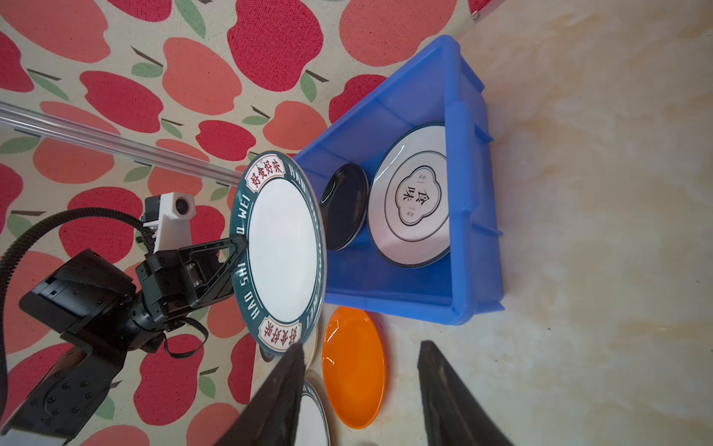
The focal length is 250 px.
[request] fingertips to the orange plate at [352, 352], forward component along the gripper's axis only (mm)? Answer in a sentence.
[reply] Counting only the direction the gripper points, the orange plate at [352, 352] is ahead of the jaw tips by 193 millimetres.
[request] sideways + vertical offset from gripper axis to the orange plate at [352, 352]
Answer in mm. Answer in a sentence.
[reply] The gripper should go 8 millimetres to the left and 266 millimetres down.
